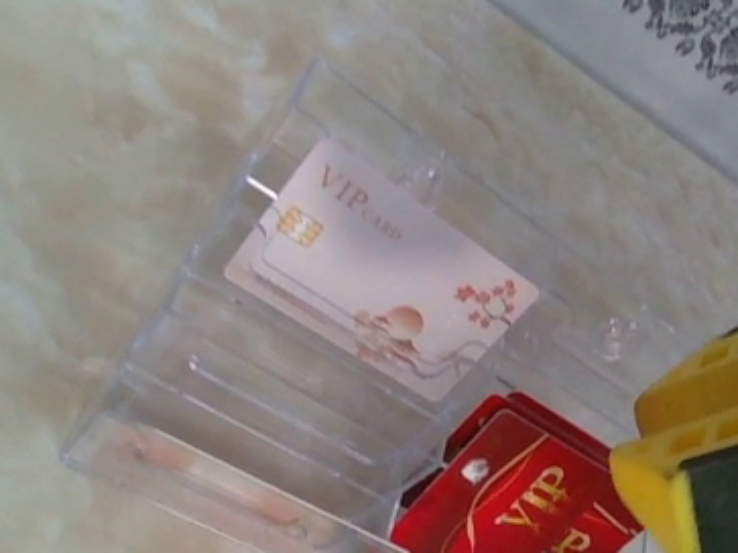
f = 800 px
Q: Which of the spot at <572, 68> and the spot at <617, 253> is at the front, depth-wise?
A: The spot at <617, 253>
Q: How far away from the viewer does the pale card at <381, 269> sit? I need it in mm. A rough figure will do.
A: 249 mm
Q: What's the range from the camera to the spot at <606, 436>? I need it in mm. A rough figure will do.
A: 394 mm
Q: For my depth test, please say which of the spot at <647, 515> and the spot at <346, 141> is the farther object.
A: The spot at <346, 141>
Q: How far are the spot at <116, 511> and the pale card at <381, 269> from each other? I need it in mm. A rough figure will do.
A: 108 mm
Q: Along the viewing direction, how far away is the spot at <466, 210>? I need it in mm. A rough figure will do.
A: 415 mm
